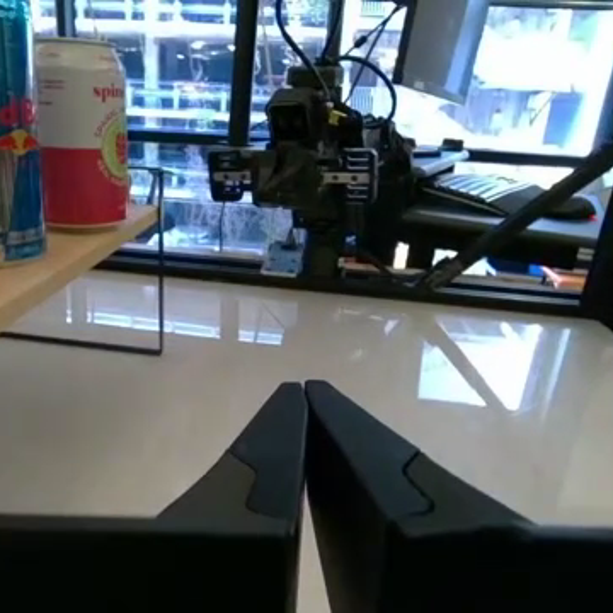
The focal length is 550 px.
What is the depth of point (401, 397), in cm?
49.4
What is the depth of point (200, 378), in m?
0.503
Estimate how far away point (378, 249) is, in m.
1.065
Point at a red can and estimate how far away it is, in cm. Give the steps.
Pixel: (80, 74)
Edge pixels: (79, 40), (85, 227)
Apparent size = √((85 − 79)² + (227 − 40)²) = 187 px
True size ≈ 11.9 cm
Distance = focal length × true size / apparent size = 550 × 11.9 / 187 = 35.0 cm
